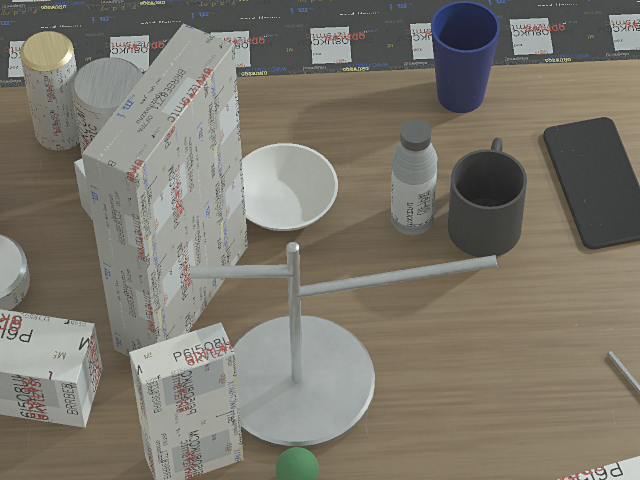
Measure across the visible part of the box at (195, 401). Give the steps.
Physical size: about 8.8 cm
Endpoints: (138, 411), (237, 395)
Size in pixels = sqrt((237 - 138)^2 + (411 - 395)^2) = 100 px
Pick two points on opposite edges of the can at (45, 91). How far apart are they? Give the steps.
Physical size: about 4.5 cm
Endpoints: (28, 95), (70, 87)
Size in pixels = sqrt((70 - 28)^2 + (95 - 87)^2) = 43 px
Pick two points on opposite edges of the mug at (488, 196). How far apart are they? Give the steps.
Physical size: about 7.2 cm
Endpoints: (450, 194), (524, 199)
Size in pixels = sqrt((524 - 450)^2 + (199 - 194)^2) = 74 px
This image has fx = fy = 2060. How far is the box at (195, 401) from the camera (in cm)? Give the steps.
Depth = focal length * physical size / size in pixels = 2060 * 8.8 / 100 = 181.3 cm
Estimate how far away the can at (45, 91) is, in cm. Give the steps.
Depth = focal length * physical size / size in pixels = 2060 * 4.5 / 43 = 215.6 cm
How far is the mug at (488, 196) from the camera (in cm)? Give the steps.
Depth = focal length * physical size / size in pixels = 2060 * 7.2 / 74 = 200.4 cm
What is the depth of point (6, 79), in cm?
319.6
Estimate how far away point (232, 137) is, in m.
1.91
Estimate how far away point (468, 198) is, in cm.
209.2
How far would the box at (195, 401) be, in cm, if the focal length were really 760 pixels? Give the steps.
Depth = focal length * physical size / size in pixels = 760 * 8.8 / 100 = 66.9 cm
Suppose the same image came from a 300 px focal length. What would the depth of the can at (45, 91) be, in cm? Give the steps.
Depth = focal length * physical size / size in pixels = 300 * 4.5 / 43 = 31.4 cm
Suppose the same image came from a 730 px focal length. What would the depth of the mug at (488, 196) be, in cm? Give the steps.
Depth = focal length * physical size / size in pixels = 730 * 7.2 / 74 = 71.0 cm
